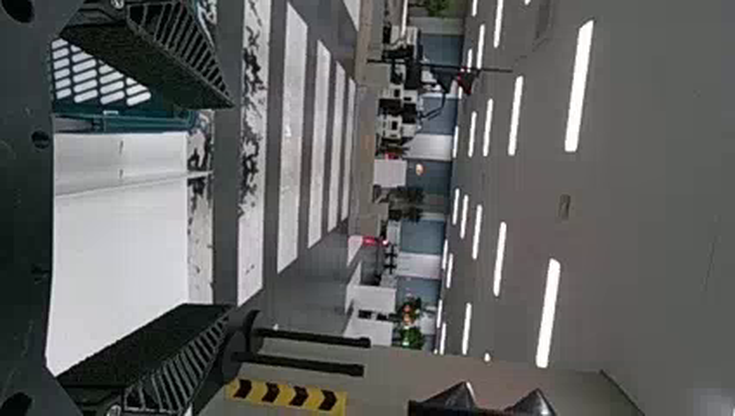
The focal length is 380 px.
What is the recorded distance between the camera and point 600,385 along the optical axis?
2720mm

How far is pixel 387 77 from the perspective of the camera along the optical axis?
6.585 metres

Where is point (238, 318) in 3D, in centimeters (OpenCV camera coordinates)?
(-88.5, 76.7, 256.6)

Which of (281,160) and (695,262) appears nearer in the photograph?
(695,262)

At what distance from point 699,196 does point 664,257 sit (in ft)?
1.455

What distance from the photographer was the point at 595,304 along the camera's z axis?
3149mm

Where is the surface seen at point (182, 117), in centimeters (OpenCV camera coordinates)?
(-16.9, -8.2, 34.2)

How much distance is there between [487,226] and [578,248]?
410.3 centimetres

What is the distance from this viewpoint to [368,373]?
2.739m

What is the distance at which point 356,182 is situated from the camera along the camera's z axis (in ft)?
22.766

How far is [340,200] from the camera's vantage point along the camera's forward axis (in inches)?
229.32

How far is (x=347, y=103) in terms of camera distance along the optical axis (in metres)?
5.720

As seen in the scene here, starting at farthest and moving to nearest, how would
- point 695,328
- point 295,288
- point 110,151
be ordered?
point 295,288, point 695,328, point 110,151

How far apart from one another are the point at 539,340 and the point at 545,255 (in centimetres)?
96.6

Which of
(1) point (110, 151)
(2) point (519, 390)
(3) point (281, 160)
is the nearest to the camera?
(1) point (110, 151)

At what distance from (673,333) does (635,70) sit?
6.344ft

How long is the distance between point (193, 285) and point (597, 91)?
12.082ft

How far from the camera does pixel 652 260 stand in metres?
2.469

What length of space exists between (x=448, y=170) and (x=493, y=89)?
6127mm

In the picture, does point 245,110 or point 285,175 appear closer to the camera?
point 245,110

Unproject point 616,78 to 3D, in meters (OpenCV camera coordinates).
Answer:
(2.078, -1.067, 3.115)

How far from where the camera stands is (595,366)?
3.040 meters

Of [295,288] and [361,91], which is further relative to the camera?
[361,91]
